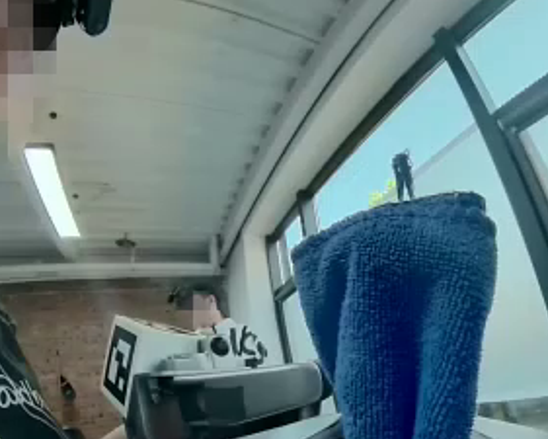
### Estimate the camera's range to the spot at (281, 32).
Around 1.71 m

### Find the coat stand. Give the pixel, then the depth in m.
Coat stand not found

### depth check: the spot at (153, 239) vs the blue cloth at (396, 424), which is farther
The spot at (153, 239)

